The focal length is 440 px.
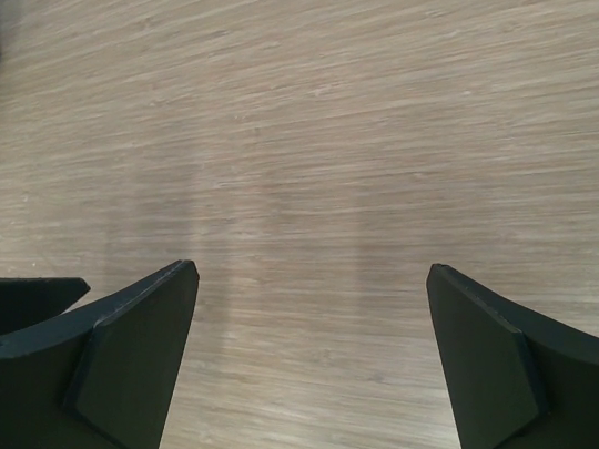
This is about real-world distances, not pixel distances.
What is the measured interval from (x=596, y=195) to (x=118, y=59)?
408 mm

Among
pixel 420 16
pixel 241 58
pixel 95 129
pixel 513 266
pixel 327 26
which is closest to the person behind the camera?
pixel 513 266

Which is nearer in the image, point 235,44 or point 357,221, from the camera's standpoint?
point 357,221

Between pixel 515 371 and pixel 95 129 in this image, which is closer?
pixel 515 371

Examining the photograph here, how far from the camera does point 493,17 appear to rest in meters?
0.26

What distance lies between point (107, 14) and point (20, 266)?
0.870 ft

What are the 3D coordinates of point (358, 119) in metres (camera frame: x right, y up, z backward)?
(0.040, 0.071, -0.291)

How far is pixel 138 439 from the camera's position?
0.351ft

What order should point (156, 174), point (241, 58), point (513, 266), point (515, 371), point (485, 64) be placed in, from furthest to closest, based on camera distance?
point (156, 174)
point (241, 58)
point (485, 64)
point (513, 266)
point (515, 371)

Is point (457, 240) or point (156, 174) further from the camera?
point (156, 174)

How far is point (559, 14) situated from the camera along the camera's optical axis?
24.1 centimetres

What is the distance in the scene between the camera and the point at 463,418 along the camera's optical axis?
11.4 cm

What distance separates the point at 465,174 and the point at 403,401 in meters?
0.14

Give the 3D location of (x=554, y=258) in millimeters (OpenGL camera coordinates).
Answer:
(136, -18, -226)

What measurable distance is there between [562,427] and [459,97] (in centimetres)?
23.0

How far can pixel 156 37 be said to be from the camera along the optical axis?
15.60 inches

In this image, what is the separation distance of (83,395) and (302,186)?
0.23 meters

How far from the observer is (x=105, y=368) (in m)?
0.09

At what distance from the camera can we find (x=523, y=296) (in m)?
0.23

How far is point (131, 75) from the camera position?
405 mm

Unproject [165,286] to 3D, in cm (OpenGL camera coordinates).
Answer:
(-3.8, -1.8, -12.5)

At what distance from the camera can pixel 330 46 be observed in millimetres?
309

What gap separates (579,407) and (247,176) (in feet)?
0.93
